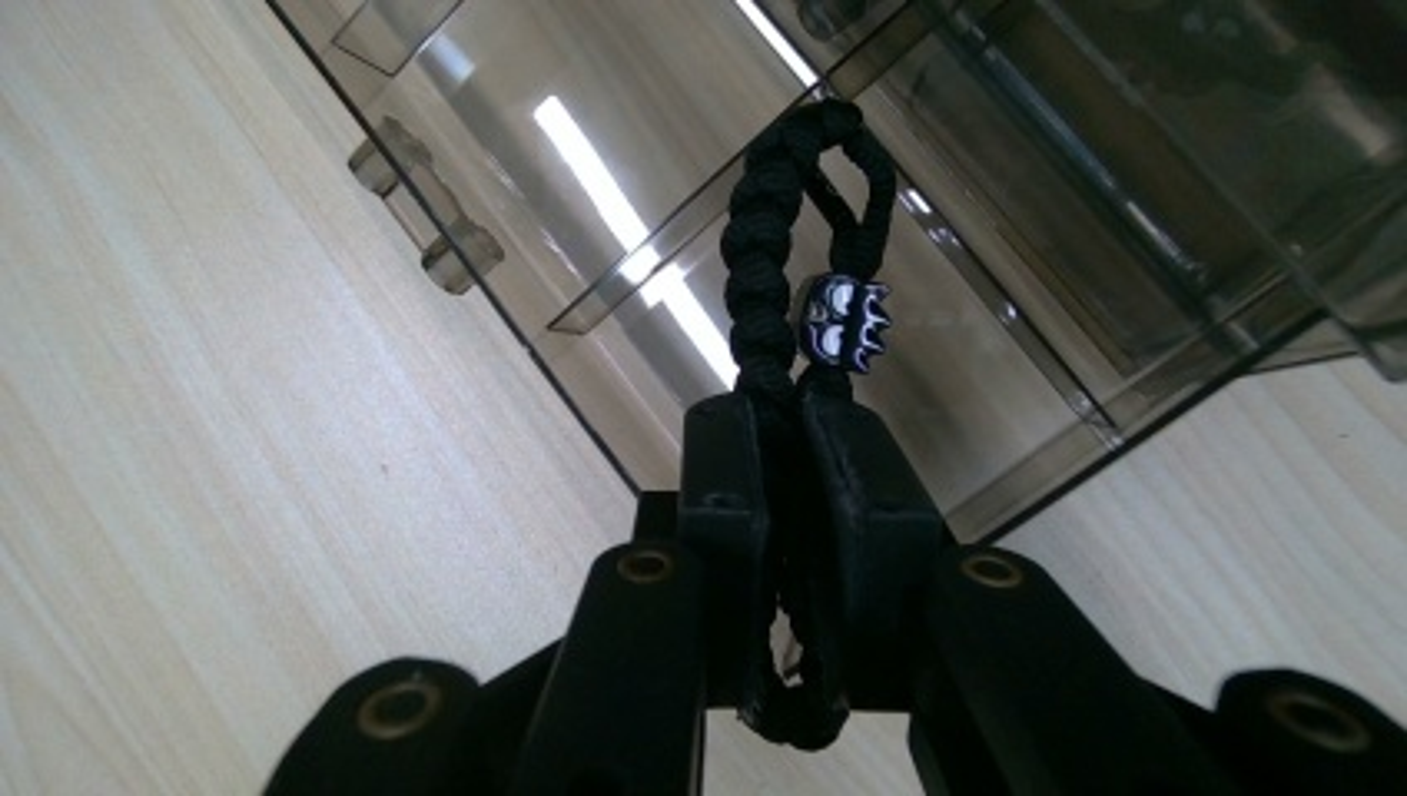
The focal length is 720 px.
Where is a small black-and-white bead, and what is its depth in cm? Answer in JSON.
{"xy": [847, 323], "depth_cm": 9.7}
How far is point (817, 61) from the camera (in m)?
0.164
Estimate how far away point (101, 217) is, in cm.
17.8
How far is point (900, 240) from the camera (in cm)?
16.1
